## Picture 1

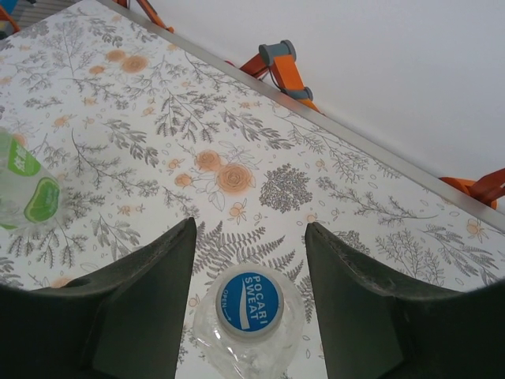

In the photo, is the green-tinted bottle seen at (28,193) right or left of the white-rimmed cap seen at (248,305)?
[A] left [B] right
[A]

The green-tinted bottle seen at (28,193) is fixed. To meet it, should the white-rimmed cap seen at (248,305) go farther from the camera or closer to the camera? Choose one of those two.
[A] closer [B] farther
[B]

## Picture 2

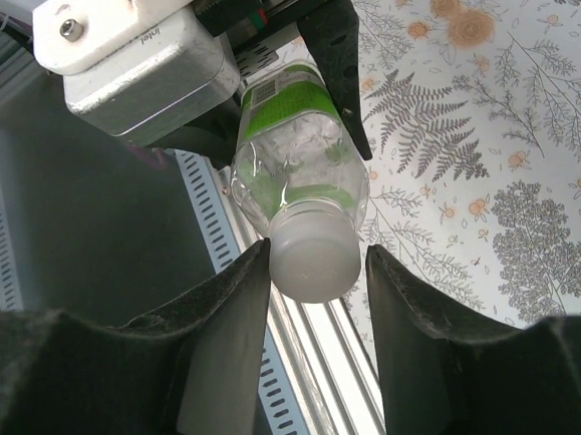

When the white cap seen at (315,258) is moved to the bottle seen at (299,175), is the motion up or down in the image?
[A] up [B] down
[A]

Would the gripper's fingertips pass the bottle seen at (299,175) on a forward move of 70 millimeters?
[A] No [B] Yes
[B]

